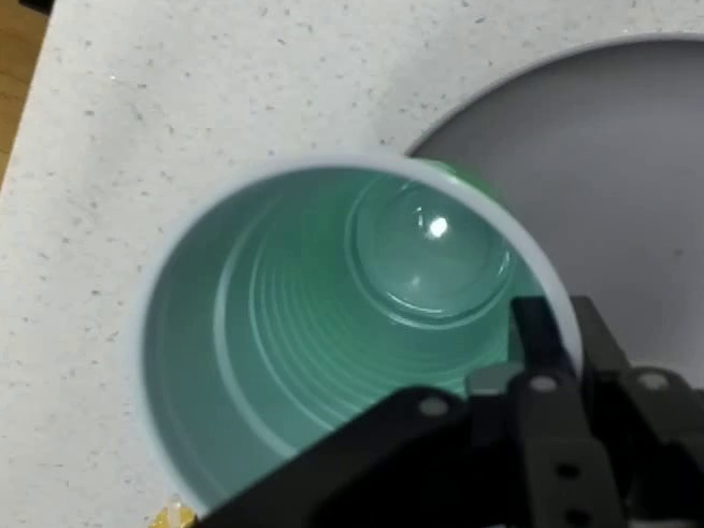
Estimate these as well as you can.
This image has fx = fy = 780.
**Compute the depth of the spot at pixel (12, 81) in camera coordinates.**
46.4 in

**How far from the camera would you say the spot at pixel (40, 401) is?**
14.7 in

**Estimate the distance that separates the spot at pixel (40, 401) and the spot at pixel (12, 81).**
36.9 in

